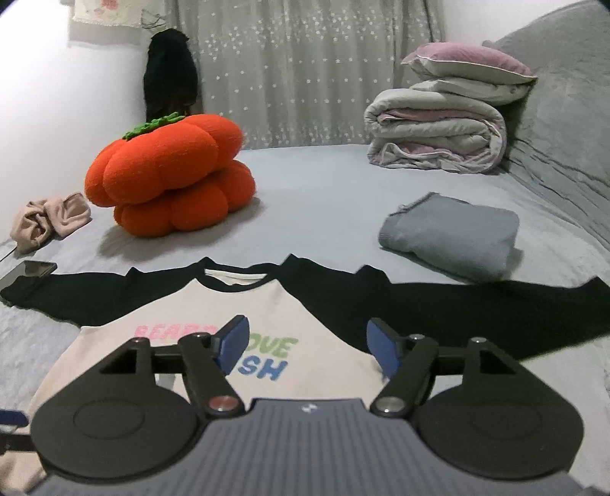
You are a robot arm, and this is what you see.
Given the spot at (174, 81) and the spot at (469, 372), the farther one from the lens is the spot at (174, 81).
Given the spot at (296, 166) and the spot at (250, 11), the farther one from the lens is the spot at (250, 11).
Given the spot at (187, 144) and the spot at (421, 460), the farther one from the lens is the spot at (187, 144).
The estimated distance from the spot at (143, 249) to the spot at (174, 81) is 2.136 meters.
The camera sees the spot at (143, 249) at a depth of 0.488 meters.
Measured in 3D, the distance from the spot at (187, 144) to the spot at (250, 11) is 2.240 meters.
